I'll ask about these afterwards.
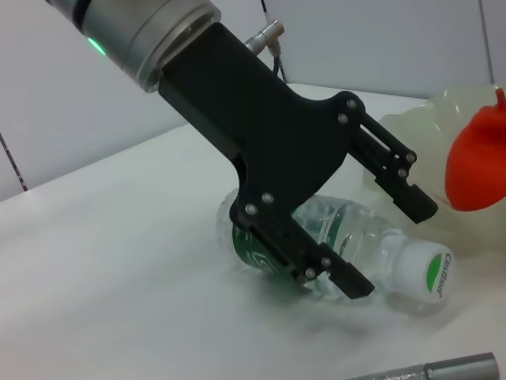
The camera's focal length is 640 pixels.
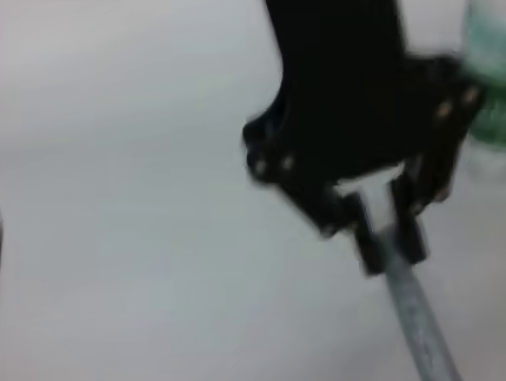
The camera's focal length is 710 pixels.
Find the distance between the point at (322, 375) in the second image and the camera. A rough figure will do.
39 centimeters

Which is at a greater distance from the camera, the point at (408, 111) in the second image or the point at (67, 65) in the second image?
the point at (67, 65) in the second image

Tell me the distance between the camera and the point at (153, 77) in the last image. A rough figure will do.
56 centimeters

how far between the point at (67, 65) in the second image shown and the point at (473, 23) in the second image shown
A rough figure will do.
34 centimeters

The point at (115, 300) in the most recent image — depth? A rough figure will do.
44 centimeters

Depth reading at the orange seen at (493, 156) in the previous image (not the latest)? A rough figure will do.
41 centimeters

